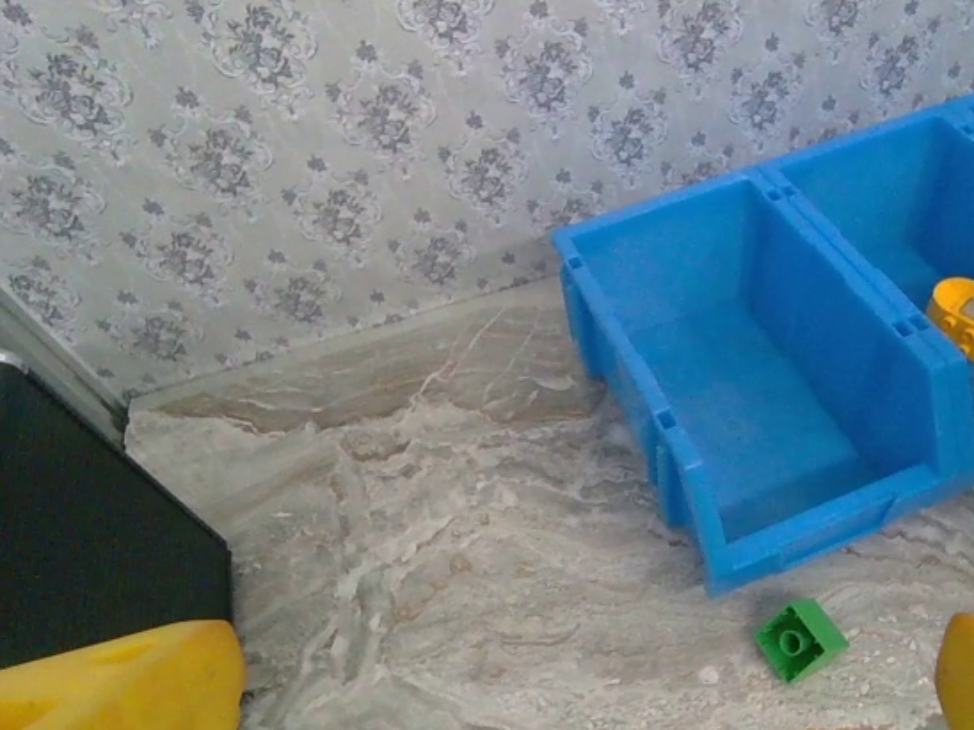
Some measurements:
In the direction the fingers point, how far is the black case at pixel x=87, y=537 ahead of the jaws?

Around 18.4 cm

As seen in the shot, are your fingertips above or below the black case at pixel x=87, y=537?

Below

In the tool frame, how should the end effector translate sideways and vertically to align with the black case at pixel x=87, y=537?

22.5 cm to the left / 12.1 cm down

